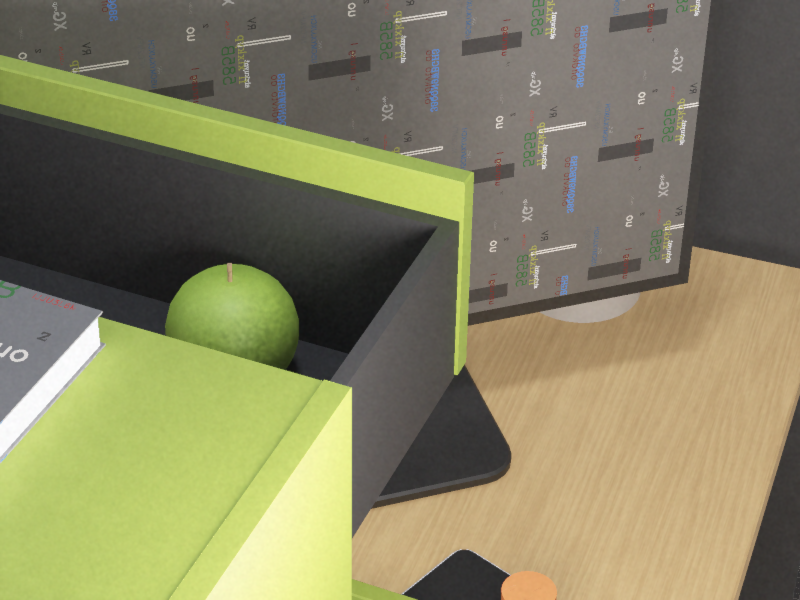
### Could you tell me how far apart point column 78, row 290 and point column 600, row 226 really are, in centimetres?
Estimated: 43.6 cm.

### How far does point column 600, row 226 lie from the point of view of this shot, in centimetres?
Roughly 142.1 cm from the viewpoint.

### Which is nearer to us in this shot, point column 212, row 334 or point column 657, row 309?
It looks like point column 212, row 334 is nearer.

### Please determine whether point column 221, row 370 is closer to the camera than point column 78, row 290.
Yes

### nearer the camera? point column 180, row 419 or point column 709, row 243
Closer: point column 180, row 419

